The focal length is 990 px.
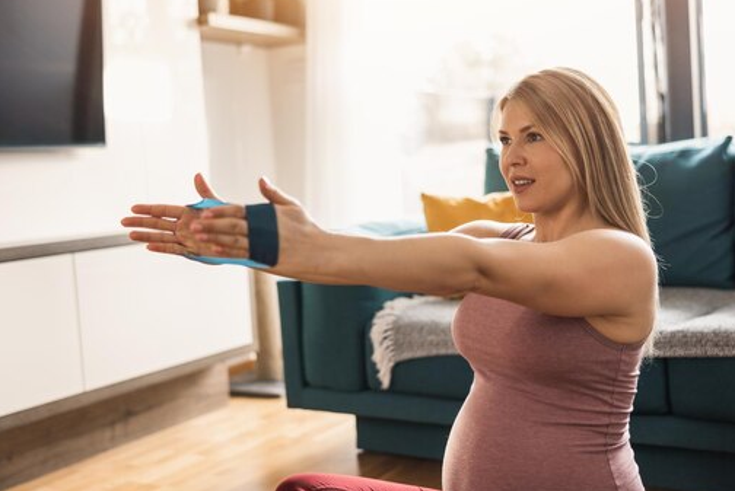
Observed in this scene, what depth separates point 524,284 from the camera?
118cm

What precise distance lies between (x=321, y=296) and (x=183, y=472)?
2.29 feet

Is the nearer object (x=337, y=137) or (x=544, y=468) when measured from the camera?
(x=544, y=468)

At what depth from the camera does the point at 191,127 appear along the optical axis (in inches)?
145

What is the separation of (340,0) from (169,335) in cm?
162

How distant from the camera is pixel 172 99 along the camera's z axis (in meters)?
3.60

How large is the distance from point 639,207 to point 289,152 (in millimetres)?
3275

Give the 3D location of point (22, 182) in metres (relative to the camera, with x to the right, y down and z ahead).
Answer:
(-1.08, -0.20, 3.12)

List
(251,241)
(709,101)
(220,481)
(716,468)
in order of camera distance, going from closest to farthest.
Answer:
(251,241) → (716,468) → (220,481) → (709,101)

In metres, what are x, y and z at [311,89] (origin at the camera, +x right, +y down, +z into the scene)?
(-0.24, -0.66, 4.21)

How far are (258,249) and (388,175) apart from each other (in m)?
3.17

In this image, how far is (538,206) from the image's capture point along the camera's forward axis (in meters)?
1.42

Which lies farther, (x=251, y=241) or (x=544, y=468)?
(x=544, y=468)

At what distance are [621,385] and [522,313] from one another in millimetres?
168

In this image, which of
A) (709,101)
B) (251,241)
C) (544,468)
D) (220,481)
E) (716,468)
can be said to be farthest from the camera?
(709,101)

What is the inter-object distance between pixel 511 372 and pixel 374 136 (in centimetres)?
286

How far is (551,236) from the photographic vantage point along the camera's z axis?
1.46 m

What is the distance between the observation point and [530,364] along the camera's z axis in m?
1.34

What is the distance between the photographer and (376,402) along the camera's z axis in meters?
2.90

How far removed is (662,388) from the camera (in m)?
2.41

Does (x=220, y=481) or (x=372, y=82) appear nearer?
(x=220, y=481)

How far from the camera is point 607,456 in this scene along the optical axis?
1356mm

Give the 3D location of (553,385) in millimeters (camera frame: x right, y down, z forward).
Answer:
(254, 191, 1348)
